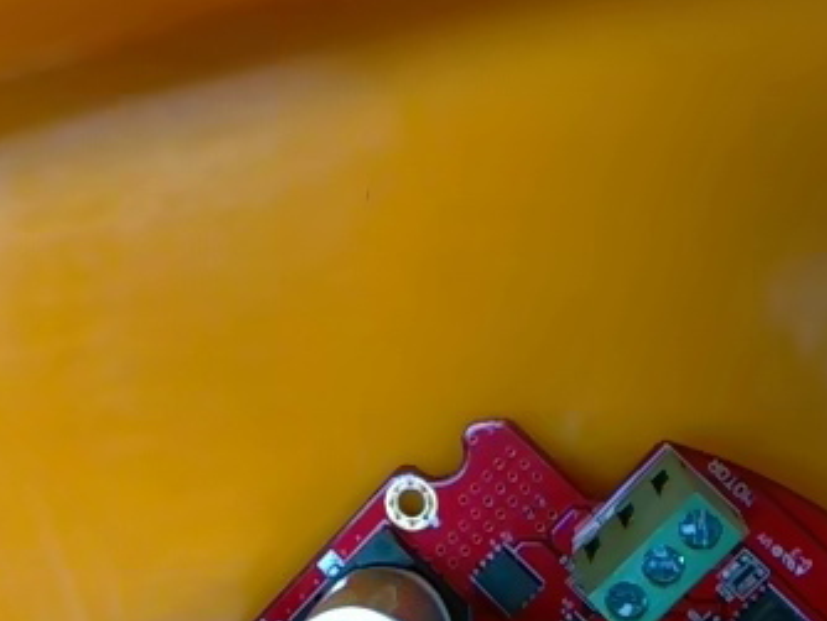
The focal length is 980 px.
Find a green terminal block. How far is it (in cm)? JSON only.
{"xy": [667, 530], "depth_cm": 11.0}
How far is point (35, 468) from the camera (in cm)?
11.6
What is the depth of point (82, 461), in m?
0.115
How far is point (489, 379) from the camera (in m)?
0.111
